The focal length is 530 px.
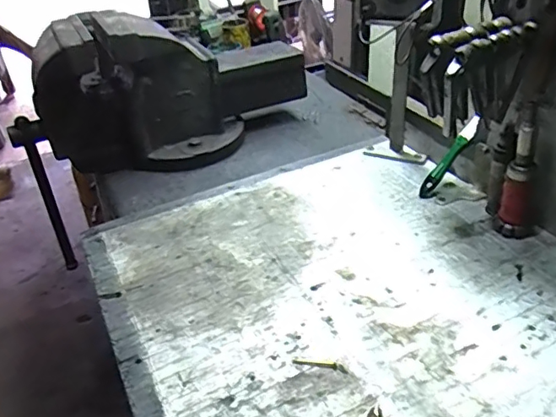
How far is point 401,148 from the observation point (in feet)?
3.114

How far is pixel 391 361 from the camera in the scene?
58.0cm

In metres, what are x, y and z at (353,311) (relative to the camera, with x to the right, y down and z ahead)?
(0.090, 0.124, 0.646)

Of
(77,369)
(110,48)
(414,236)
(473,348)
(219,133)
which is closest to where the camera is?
(473,348)

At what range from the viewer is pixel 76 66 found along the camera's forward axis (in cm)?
86.2

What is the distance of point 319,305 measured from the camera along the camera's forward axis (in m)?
0.655

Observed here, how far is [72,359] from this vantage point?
1.805 meters

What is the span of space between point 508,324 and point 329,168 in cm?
41.2

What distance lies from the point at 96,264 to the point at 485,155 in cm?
58.5

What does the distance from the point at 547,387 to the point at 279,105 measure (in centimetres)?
77.3

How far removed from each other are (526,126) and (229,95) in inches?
21.54

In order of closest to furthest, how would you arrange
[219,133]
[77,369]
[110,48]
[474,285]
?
[474,285]
[110,48]
[219,133]
[77,369]

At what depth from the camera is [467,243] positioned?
0.734m

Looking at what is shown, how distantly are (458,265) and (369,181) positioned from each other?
0.233m

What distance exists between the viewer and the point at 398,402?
53.7 cm

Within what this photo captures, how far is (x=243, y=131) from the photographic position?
108.4 centimetres

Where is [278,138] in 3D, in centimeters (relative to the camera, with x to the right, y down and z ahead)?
(-0.1, -14.3, 109.5)

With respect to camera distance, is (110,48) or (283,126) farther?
(283,126)

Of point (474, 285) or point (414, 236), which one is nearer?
point (474, 285)

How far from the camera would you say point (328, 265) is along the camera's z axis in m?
0.720

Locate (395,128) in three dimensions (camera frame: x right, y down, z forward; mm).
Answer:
(202, -138, 931)

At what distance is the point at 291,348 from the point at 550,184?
0.399 metres

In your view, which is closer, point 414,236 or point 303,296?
point 303,296
